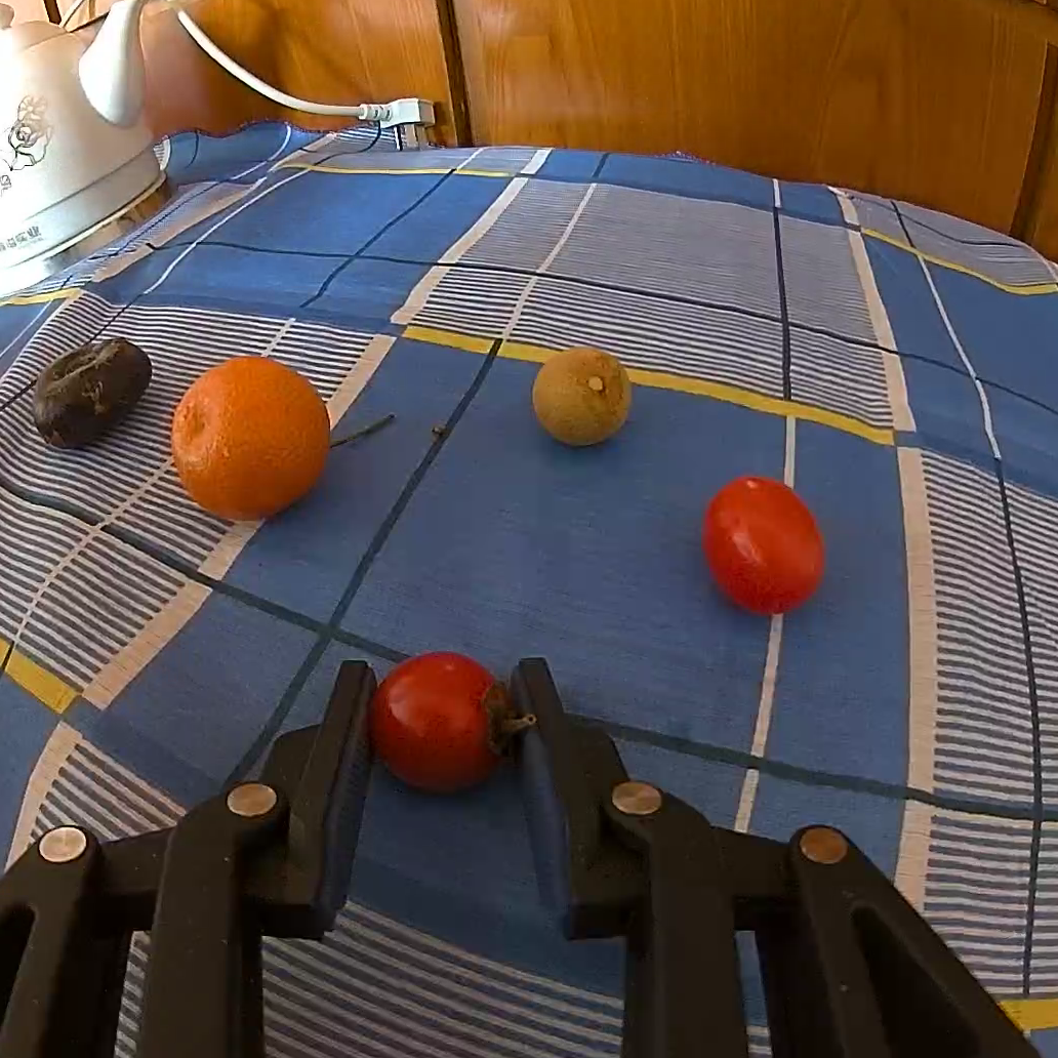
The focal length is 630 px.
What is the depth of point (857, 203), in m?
0.254
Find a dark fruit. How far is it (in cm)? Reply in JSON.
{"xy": [91, 405], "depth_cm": 17.5}
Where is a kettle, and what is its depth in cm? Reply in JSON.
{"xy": [45, 155], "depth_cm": 26.9}
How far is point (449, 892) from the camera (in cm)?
9.7
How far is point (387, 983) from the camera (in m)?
0.086
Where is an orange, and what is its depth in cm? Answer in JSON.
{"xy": [250, 436], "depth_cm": 14.0}
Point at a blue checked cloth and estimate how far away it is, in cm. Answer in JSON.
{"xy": [968, 616], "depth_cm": 11.4}
